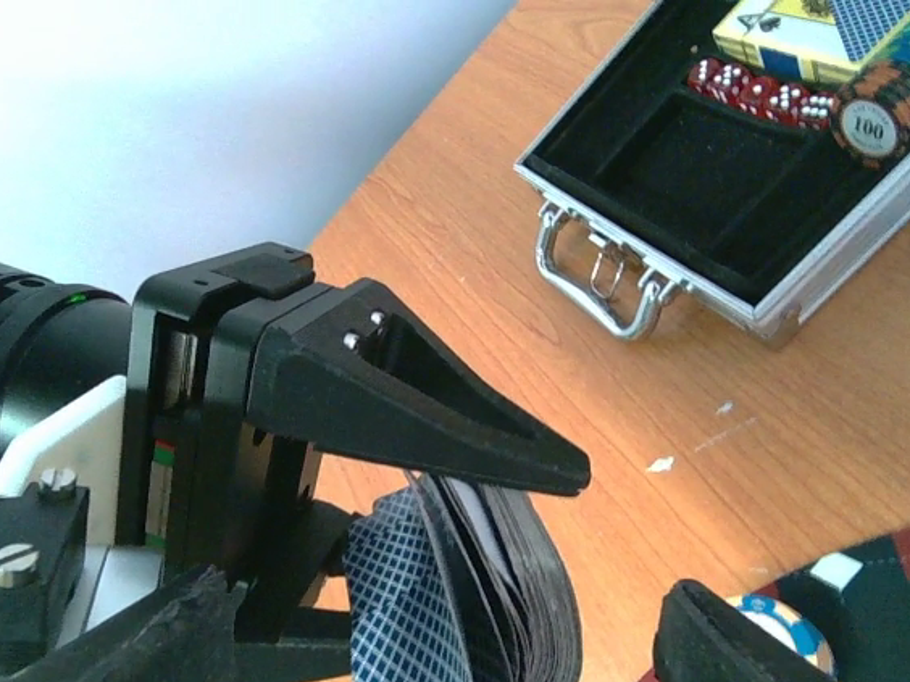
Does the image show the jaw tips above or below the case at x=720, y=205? In the image, the jaw tips are below the case at x=720, y=205.
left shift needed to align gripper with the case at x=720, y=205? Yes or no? no
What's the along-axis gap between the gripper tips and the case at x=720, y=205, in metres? 0.260 m ahead.
